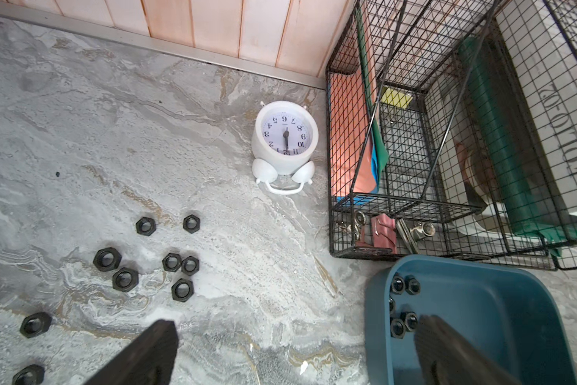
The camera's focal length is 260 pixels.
Q1. Suppose the image is mirrored top-to-bottom; is the white alarm clock at (286, 131) then positioned higher in it than the black nut at (31, 376)?
A1. No

Q2. Between saying the black nut at (31, 376) is on the photo's right and saying it is on the photo's left, which is accurate, the second or the first?
A2. The second

Q3. If x-coordinates increased from the right edge toward the left edge, would the black nut at (31, 376) have a lower x-coordinate than the white alarm clock at (286, 131)?
A3. No

Q4. If rows were numbered upward starting from the bottom edge, which of the black nut at (31, 376) or the white alarm clock at (286, 131) would be in a lower-numbered row?
A4. The black nut

